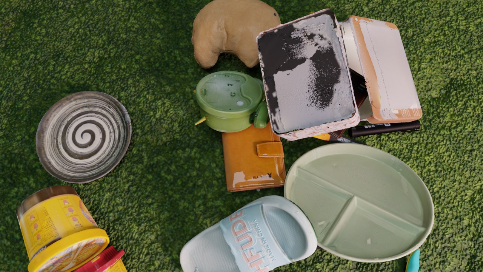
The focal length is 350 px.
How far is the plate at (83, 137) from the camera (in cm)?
65.1
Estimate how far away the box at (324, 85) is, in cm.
55.8
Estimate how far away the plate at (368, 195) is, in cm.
56.2
